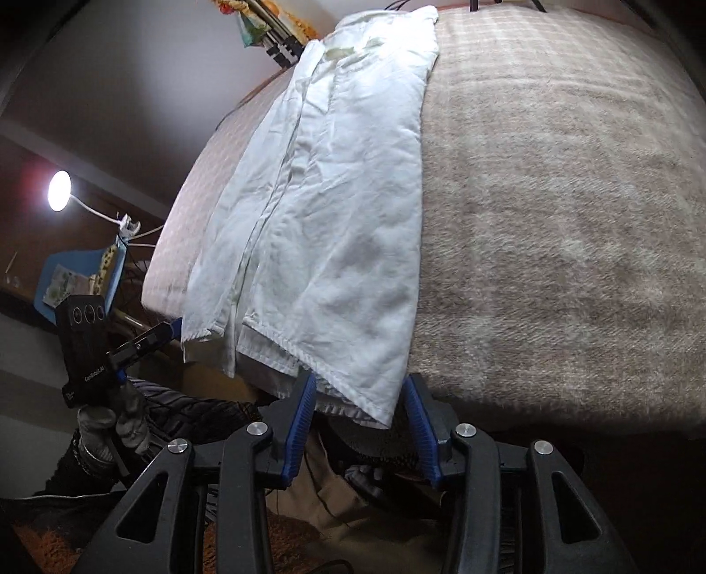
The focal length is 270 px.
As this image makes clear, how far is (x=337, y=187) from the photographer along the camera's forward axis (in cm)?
18.0

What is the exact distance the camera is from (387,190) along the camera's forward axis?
15.8 centimetres

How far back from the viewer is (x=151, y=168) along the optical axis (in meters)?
1.011

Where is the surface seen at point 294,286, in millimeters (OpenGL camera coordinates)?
(-36, 12, -165)

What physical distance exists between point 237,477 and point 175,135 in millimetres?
1245

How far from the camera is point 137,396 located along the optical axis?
0.755 feet

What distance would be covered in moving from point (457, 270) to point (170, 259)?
0.442 metres

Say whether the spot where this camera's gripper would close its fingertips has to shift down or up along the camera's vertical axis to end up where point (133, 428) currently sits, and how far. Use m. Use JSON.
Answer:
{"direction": "down", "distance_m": 0.098}

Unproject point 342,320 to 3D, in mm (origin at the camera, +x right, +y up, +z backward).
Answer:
(-5, -8, -145)

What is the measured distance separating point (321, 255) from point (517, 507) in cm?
16.2

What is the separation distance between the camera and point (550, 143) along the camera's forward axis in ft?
0.363

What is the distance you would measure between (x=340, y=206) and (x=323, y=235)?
0.023m

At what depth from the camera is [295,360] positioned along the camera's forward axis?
0.145m

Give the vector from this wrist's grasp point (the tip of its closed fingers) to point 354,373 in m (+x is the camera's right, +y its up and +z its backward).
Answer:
(0.000, 0.003, -0.003)

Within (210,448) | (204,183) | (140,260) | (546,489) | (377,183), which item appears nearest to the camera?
(546,489)

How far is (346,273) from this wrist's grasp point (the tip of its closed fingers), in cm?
5.9

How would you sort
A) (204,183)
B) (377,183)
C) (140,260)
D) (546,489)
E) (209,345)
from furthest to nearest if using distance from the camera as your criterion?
(140,260)
(204,183)
(209,345)
(377,183)
(546,489)

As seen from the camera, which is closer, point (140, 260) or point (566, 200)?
point (566, 200)

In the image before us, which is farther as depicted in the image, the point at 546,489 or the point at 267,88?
the point at 267,88

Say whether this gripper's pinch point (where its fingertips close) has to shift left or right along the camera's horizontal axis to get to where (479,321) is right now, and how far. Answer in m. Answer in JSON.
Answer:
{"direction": "right", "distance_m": 0.058}

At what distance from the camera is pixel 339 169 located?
18.7 cm

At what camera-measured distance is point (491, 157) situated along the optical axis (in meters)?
0.131

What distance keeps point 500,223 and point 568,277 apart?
0.045 meters

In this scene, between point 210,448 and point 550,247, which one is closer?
point 210,448

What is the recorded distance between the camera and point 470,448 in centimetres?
6.7

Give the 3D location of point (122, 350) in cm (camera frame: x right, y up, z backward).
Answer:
(-27.2, -5.3, -23.5)

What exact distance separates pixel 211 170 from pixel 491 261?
512 millimetres
